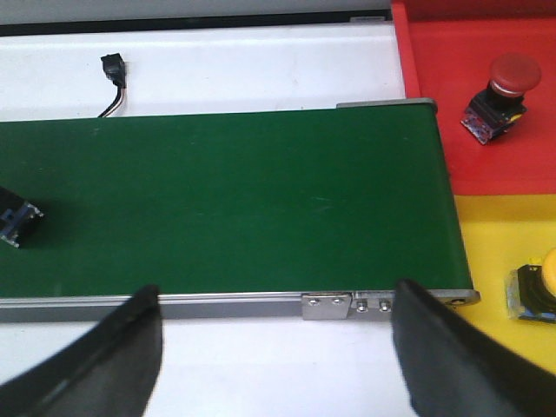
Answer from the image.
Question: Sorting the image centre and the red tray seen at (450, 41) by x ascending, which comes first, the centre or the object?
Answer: the centre

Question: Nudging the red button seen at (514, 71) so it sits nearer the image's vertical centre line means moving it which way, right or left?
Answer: left

